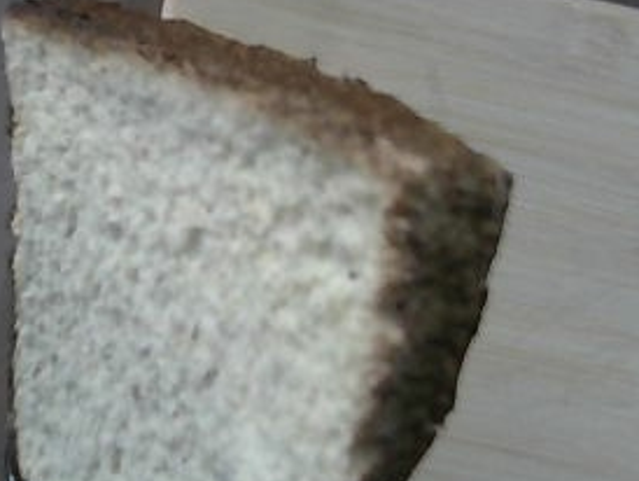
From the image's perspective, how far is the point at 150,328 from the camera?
0.150m

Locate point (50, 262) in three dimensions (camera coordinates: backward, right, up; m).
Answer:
(-0.166, -0.042, -0.004)

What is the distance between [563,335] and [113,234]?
5.76 inches

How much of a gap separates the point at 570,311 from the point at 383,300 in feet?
0.506

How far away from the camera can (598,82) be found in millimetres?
249

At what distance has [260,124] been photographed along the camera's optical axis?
0.428 feet

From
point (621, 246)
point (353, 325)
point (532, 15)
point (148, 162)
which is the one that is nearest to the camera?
point (353, 325)

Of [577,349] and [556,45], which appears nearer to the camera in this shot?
[556,45]

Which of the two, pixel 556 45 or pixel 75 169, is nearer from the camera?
pixel 75 169

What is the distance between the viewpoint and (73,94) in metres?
0.155

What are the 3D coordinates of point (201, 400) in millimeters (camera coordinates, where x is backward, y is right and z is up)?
(-144, -16, -21)

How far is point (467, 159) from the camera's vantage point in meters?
0.123

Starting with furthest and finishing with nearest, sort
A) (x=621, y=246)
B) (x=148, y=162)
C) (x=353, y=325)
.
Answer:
(x=621, y=246)
(x=148, y=162)
(x=353, y=325)

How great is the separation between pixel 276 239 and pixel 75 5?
66mm

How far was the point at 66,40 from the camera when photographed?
15.7 centimetres

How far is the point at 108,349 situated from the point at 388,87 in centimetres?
11.1

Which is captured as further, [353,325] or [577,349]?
[577,349]

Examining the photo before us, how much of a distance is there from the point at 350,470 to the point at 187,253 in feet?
0.114

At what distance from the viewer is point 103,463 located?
0.164 metres

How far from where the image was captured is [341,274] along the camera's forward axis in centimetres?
12.3

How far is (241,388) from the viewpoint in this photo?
13.7 cm

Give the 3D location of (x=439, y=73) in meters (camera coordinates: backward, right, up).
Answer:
(-0.245, 0.027, 0.037)

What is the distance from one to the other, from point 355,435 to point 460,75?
13.5 cm
